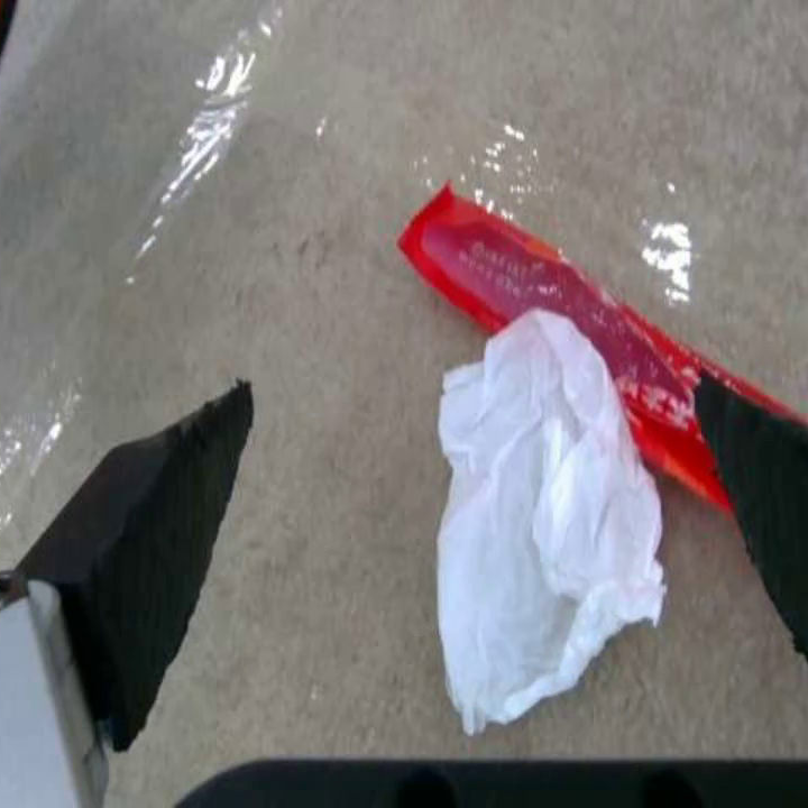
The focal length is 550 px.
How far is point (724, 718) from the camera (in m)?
0.18
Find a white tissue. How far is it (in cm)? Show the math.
Pixel: (544, 517)
Opposite edges: (440, 523), (661, 515)
Apparent size = √((661 − 440)² + (523 − 515)²) = 221 px
Physical size ≈ 7.7 cm
Depth = focal length × physical size / apparent size = 550 × 7.7 / 221 = 19.2 cm
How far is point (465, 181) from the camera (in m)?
0.27
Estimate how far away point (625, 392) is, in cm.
19.8
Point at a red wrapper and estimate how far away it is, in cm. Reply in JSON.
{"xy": [612, 337], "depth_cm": 20.8}
